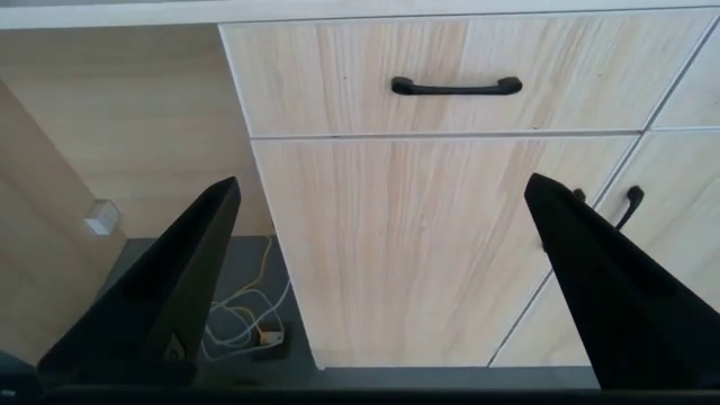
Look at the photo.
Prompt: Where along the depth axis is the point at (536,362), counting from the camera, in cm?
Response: 106.2 centimeters

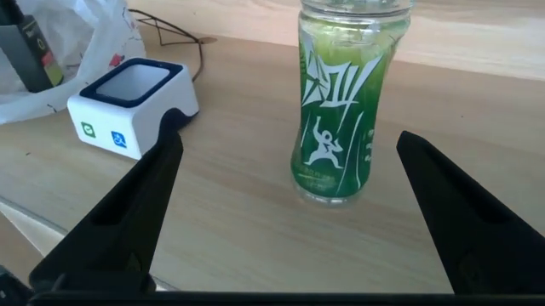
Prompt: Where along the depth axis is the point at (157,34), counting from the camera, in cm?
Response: 65.4 centimeters

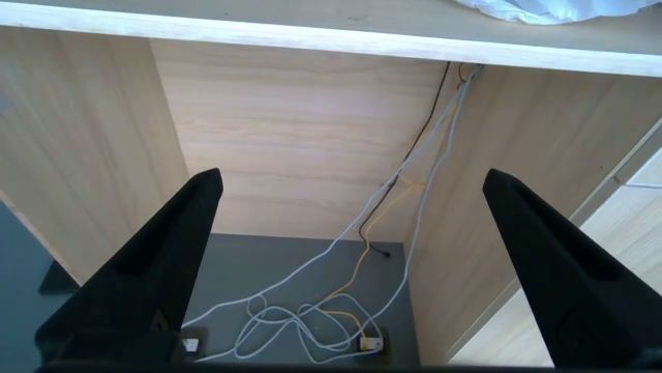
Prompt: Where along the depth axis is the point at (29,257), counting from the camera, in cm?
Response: 108.3 centimeters

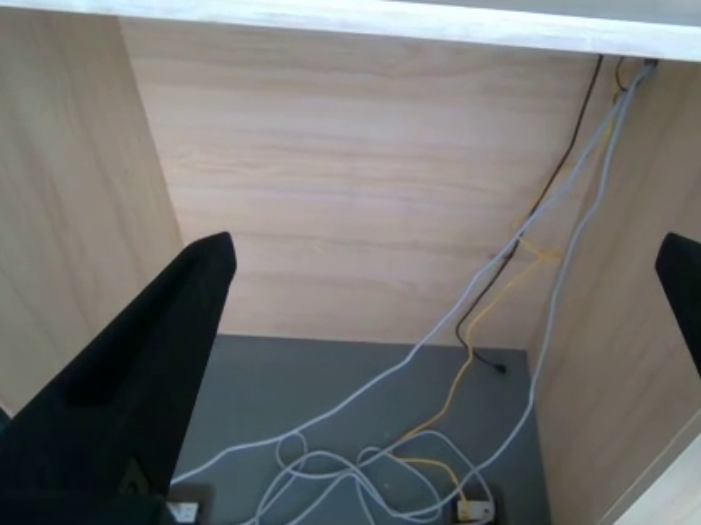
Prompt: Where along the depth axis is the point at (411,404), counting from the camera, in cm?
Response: 117.4 centimeters

